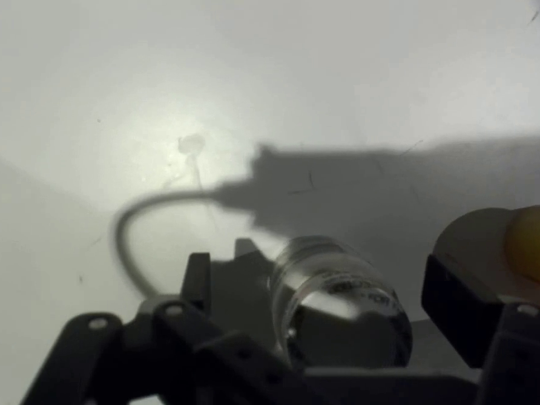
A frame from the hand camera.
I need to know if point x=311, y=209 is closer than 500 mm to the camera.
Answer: Yes.
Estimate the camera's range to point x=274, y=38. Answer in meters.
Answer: Roughly 0.218 m.
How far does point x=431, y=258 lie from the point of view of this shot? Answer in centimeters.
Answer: Roughly 16.2 cm from the viewpoint.
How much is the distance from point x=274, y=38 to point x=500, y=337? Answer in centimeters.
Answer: The distance is about 16.7 cm.
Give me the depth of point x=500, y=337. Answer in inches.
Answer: Depth: 4.0 in.
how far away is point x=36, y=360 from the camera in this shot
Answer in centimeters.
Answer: I'd estimate 22.5 cm.
